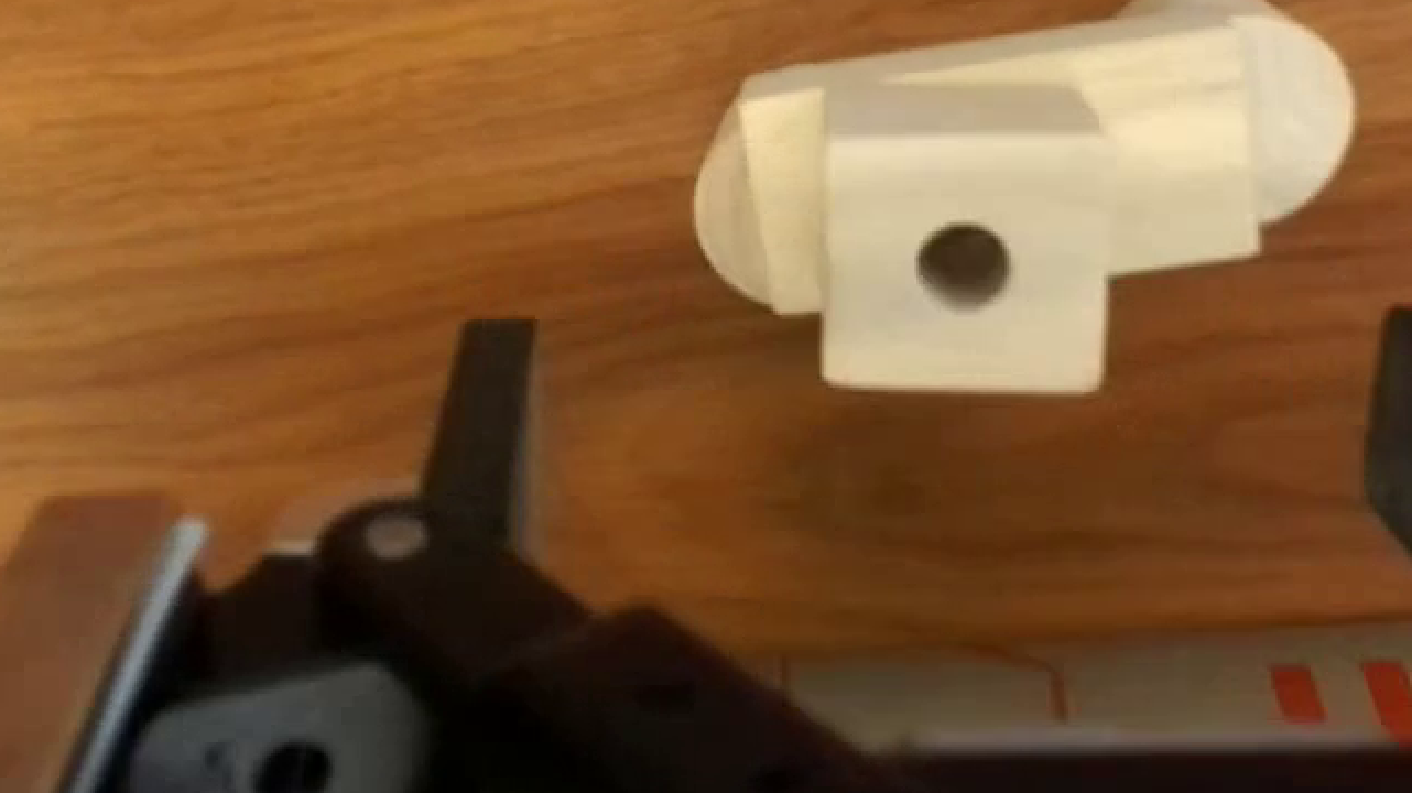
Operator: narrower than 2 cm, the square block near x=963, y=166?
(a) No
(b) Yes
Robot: a
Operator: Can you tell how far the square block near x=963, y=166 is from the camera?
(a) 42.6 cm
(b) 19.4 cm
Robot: b
